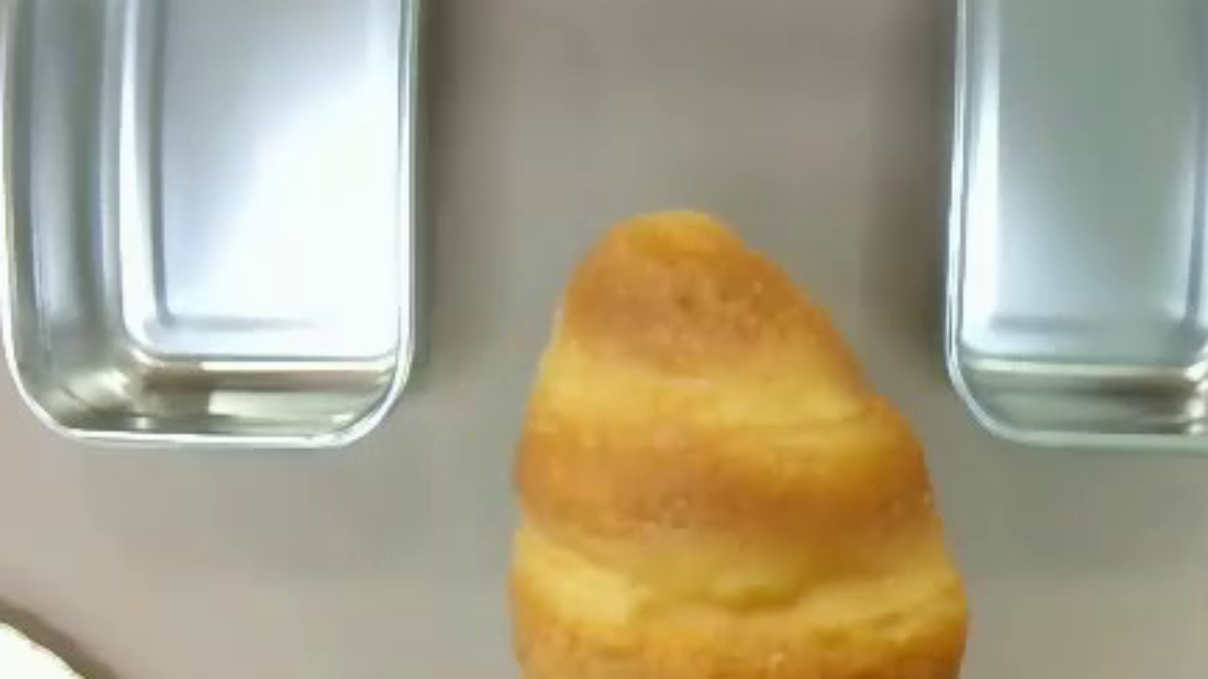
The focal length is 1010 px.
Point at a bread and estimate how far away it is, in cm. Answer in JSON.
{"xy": [733, 610], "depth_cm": 10.1}
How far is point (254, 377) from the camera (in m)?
0.30
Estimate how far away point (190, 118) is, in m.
0.28
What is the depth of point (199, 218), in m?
0.29
